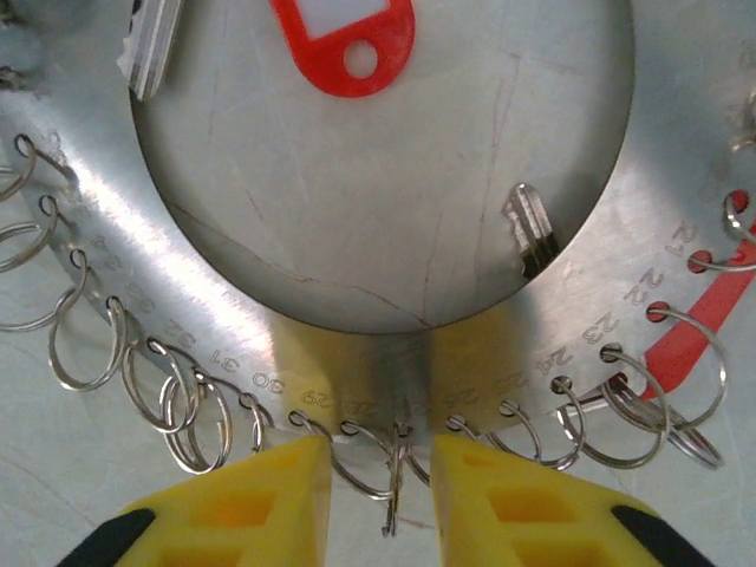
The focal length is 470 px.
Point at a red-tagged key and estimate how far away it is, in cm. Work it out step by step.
Position in the image: (386, 30)
Opposite edges: (289, 49), (411, 49)
Apparent size = 411 − 289 = 122 px
Actual size ≈ 2.1 cm
Distance = focal length × actual size / apparent size = 470 × 2.1 / 122 = 8.1 cm
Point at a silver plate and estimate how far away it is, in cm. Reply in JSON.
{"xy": [676, 171], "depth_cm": 8.1}
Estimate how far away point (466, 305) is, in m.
0.099
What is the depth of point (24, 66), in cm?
8.5
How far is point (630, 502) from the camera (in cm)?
6.4
